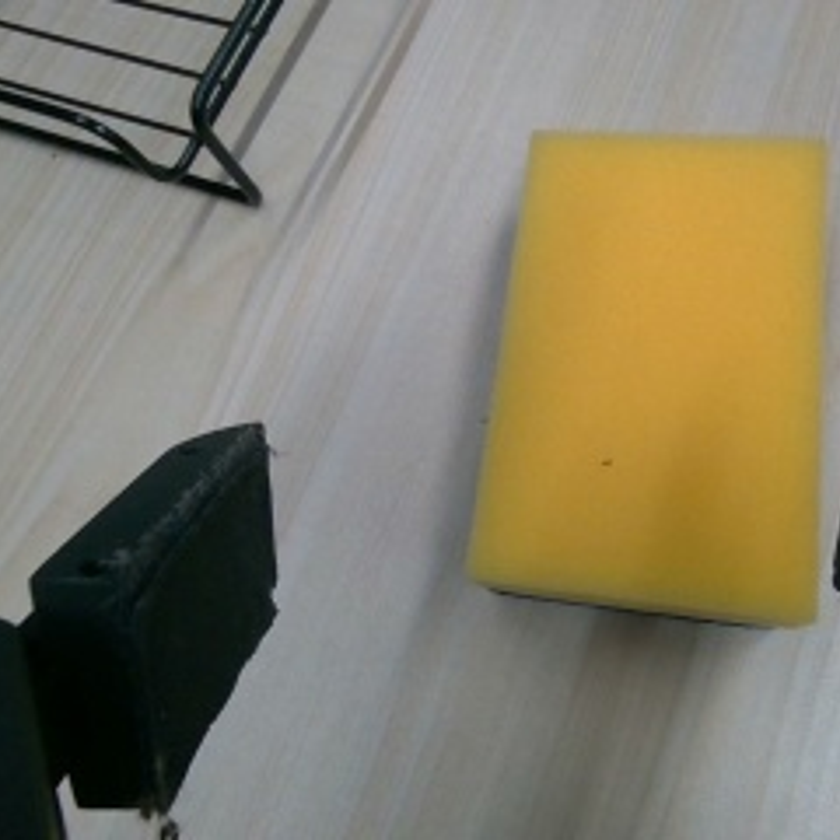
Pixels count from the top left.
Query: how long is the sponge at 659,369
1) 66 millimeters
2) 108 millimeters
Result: 2
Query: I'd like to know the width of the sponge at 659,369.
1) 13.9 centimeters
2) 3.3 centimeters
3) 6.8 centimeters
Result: 3
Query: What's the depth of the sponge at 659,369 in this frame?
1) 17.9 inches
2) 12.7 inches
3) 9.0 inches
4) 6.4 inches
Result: 4
